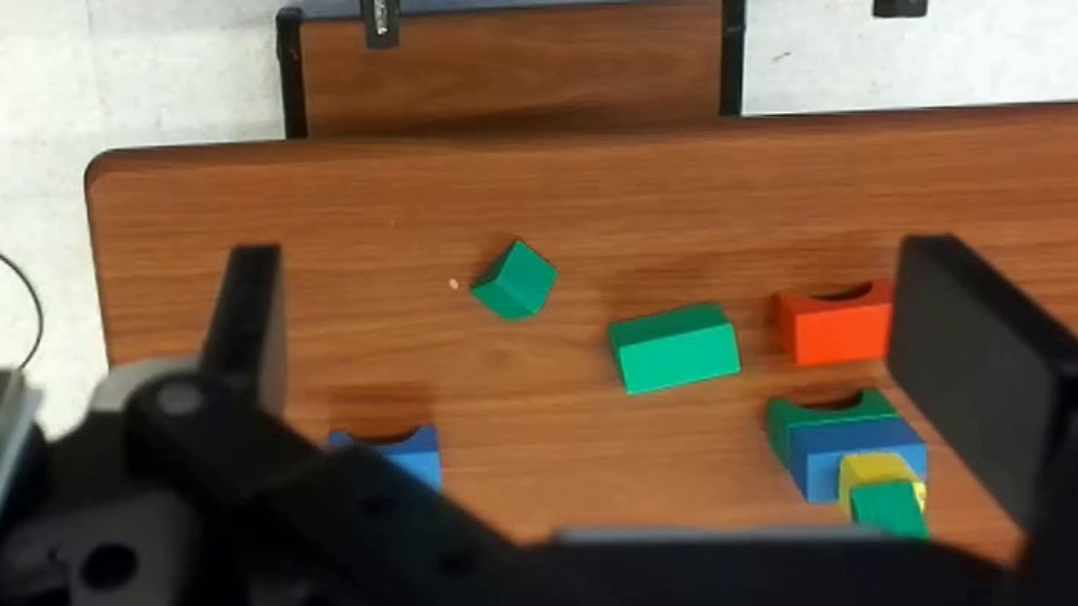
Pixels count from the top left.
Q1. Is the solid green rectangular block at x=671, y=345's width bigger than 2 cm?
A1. yes

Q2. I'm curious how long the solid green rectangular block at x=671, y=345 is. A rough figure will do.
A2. 6 cm

